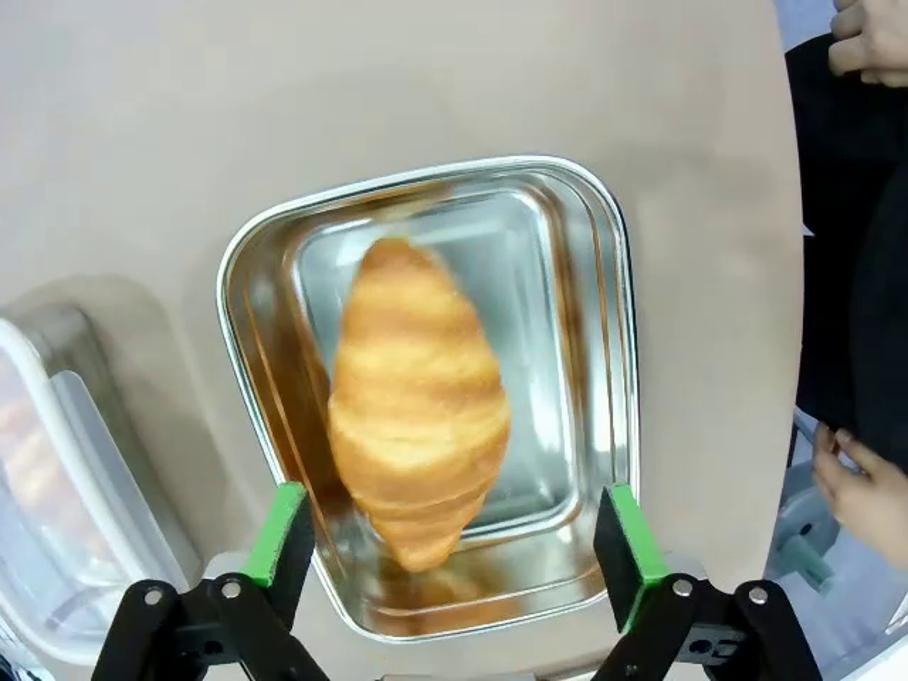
estimated 3D distance, the golden croissant-shaped bread at (417,405) to the tray at (525,227)	0.083 m
the tray at (525,227) distance to camera	0.198 m
the golden croissant-shaped bread span across	0.065 m
the tray at (525,227) width (real)	0.128 m
